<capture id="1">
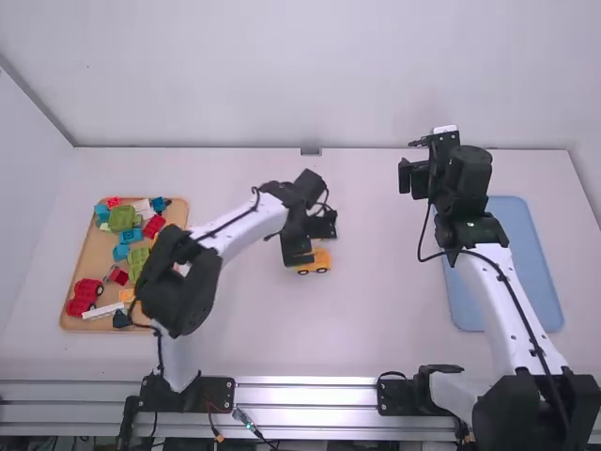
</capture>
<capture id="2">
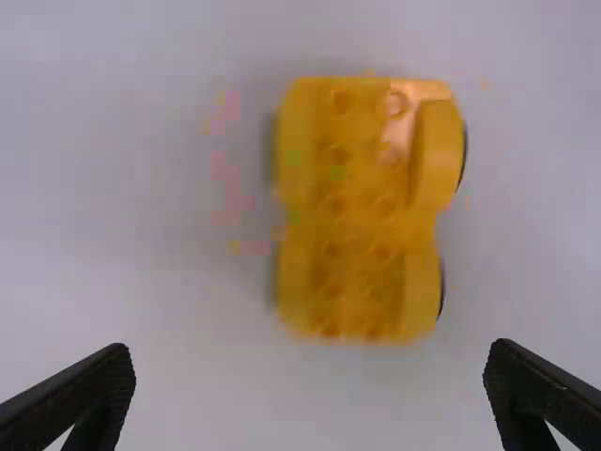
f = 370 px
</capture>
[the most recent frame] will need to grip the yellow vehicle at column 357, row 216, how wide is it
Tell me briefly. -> Close to 2.0 in.
